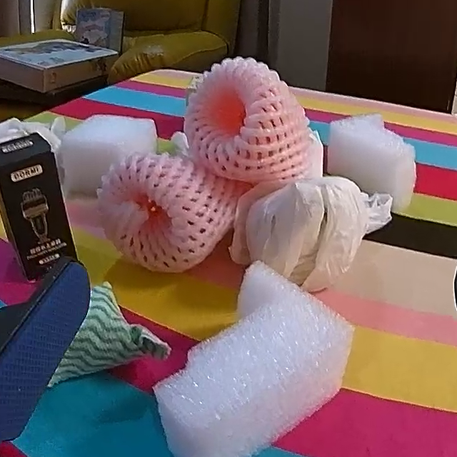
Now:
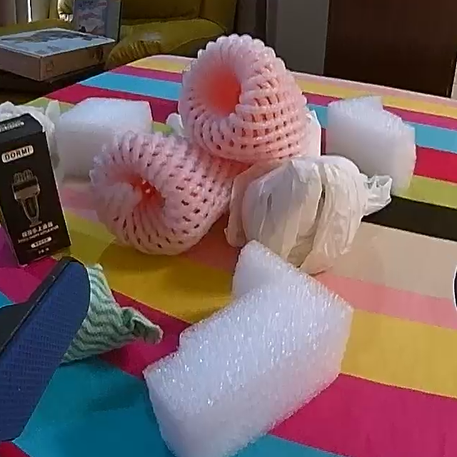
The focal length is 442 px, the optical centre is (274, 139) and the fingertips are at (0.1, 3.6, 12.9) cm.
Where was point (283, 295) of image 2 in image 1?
[286, 314]
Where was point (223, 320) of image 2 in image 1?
[229, 339]
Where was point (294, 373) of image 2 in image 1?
[297, 388]
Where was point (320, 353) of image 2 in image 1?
[322, 369]
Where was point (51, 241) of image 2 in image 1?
[58, 258]
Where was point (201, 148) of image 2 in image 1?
[207, 169]
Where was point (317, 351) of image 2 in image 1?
[319, 368]
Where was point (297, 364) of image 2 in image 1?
[300, 380]
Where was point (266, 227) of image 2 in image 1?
[270, 247]
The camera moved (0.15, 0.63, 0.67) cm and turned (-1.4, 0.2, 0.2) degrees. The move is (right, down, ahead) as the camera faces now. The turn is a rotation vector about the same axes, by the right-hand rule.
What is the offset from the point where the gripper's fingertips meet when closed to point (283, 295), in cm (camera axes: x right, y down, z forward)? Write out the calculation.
In image 1: (286, 314)
Lens distortion: too large to triangulate
Estimated depth ≈ 17.0 cm
Right of the camera ≈ 0.4 cm
Down from the camera ≈ 6.3 cm
Offset = (right, down, depth) − fingertips = (0.4, 6.3, 17.0) − (0.1, 3.6, 12.9) = (0.3, 2.7, 4.1) cm
Would closing now pinch that exact spot? no
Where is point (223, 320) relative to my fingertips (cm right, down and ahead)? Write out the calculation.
In image 1: (229, 339)
Lens distortion: too large to triangulate
Estimated depth ≈ 15.6 cm
Right of the camera ≈ -1.9 cm
Down from the camera ≈ 6.9 cm
Offset = (right, down, depth) − fingertips = (-1.9, 6.9, 15.6) − (0.1, 3.6, 12.9) = (-2.0, 3.3, 2.7) cm
Would closing now pinch that exact spot? no
